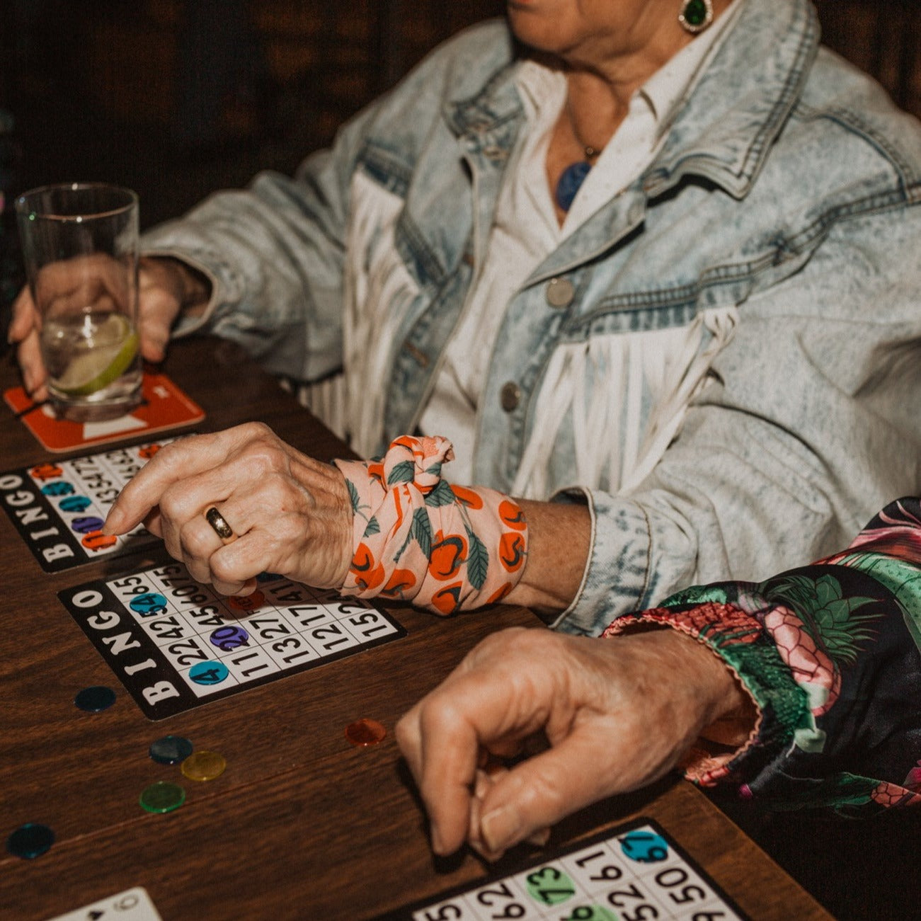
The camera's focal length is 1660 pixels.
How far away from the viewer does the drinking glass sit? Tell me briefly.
1.100 metres.

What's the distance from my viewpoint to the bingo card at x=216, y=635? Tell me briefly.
It's roughly 0.887 metres from the lens.

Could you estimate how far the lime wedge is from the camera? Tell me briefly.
It's about 1.083 metres away.

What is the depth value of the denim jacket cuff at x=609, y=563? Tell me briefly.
0.967 metres, roughly.

